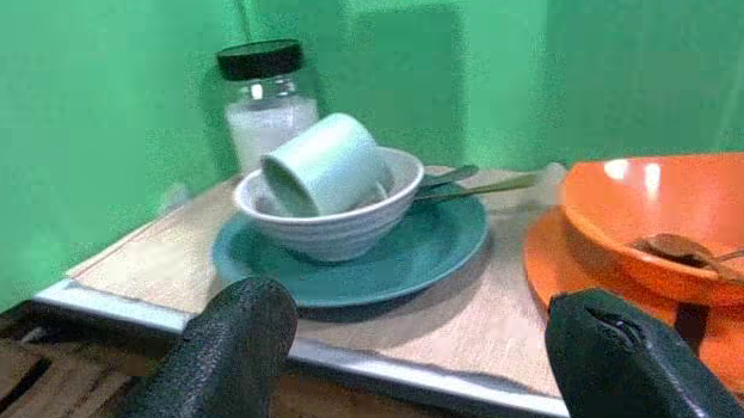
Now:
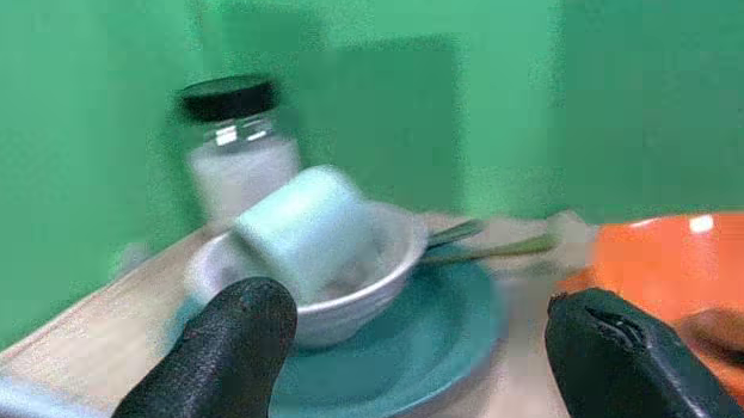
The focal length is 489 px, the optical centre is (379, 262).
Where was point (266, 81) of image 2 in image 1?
[292, 45]
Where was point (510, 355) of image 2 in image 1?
[493, 267]
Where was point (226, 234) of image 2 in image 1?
[259, 170]
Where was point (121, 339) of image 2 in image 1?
[170, 259]
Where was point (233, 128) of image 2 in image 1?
[263, 86]
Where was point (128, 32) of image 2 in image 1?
[174, 2]
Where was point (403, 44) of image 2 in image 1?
[411, 12]
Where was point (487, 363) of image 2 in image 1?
[474, 273]
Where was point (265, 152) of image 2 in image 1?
[289, 108]
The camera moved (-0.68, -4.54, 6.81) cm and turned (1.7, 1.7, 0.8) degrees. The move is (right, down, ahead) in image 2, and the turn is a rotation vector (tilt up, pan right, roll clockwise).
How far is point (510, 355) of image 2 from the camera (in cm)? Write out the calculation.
Same point in image 1: (493, 267)
Lens distortion: small
Without the rotation = (493, 267) rotated by (-1.7, -1.7, -0.8) degrees = (478, 280)
Disparity in y = 280 − 355 = -75 px
Pixels from centre = 280 − 262 = 18 px
Depth = (focal length × move down − pixels from centre × move ahead) / disparity = (489 × (-4.54) − 18 × 6.81) / (-75) = (-2220.06 − 122.58) / (-75) = -2342.64 / (-75) = 31.2 cm
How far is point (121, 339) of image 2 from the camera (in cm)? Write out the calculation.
Same point in image 1: (170, 259)
Lens distortion: small
Without the rotation = (170, 259) rotated by (-1.7, -1.7, -0.8) degrees = (153, 277)
Disparity in y = 277 − 339 = -62 px
Pixels from centre = 277 − 262 = 15 px
Depth = (focal length × move down − pixels from centre × move ahead) / disparity = (489 × (-4.54) − 15 × 6.81) / (-62) = (-2220.06 − 102.15) / (-62) = -2322.21 / (-62) = 37.5 cm
